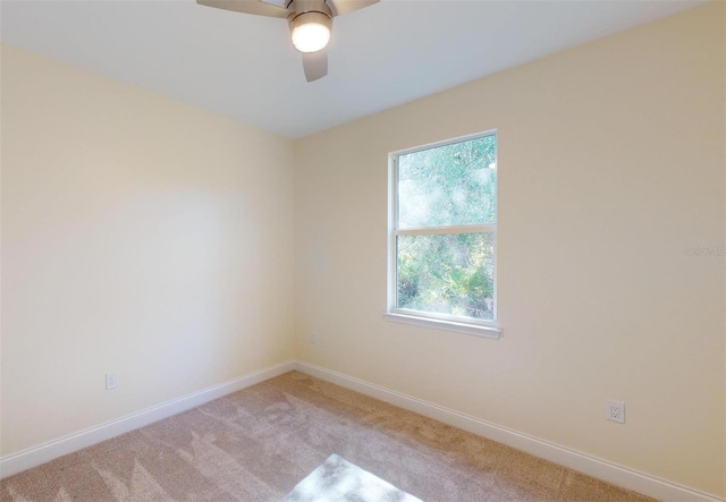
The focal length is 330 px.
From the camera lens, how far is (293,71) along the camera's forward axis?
7.43 ft

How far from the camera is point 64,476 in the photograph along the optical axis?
1.91 m

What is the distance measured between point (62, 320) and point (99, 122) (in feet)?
4.42

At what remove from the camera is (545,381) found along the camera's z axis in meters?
2.09

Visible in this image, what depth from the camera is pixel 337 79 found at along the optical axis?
2.35 meters

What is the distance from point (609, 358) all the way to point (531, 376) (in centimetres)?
45

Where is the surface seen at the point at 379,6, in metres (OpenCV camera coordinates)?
(0.08, -1.22, 1.65)

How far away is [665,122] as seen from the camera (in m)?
1.73

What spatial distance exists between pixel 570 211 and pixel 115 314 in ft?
10.2

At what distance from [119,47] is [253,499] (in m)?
2.70

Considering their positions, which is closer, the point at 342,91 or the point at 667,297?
the point at 667,297

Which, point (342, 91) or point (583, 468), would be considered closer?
point (583, 468)

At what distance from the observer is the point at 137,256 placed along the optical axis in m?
2.46

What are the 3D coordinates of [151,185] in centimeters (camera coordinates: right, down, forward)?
(-163, -51, 254)

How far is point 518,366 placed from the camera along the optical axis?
218 centimetres

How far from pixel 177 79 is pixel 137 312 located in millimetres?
1724

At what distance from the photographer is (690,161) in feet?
5.48

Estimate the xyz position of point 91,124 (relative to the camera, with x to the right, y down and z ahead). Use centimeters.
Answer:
(-185, -86, 224)

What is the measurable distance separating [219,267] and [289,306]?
93 cm

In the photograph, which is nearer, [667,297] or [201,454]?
[667,297]

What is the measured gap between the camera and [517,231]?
220 centimetres
